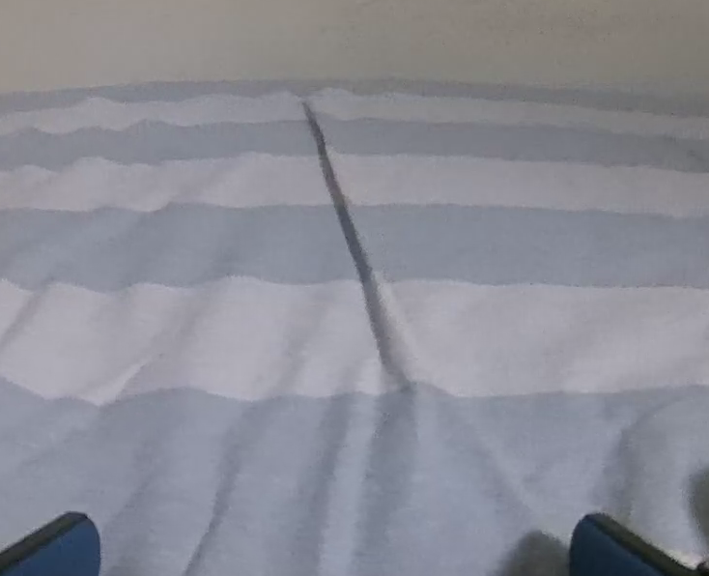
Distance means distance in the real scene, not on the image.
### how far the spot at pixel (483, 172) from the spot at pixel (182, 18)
Somewhere around 258 mm.

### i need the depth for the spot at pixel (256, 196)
I'd say 298 mm.

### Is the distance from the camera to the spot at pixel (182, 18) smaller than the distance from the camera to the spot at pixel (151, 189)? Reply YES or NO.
NO

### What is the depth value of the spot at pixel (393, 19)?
Depth: 475 mm.

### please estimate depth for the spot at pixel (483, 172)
It's about 322 mm away.

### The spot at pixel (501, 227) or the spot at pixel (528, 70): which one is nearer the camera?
It looks like the spot at pixel (501, 227) is nearer.

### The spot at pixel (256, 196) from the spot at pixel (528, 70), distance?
About 287 mm apart.

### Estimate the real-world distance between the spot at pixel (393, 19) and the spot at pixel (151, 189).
I get 254 mm.

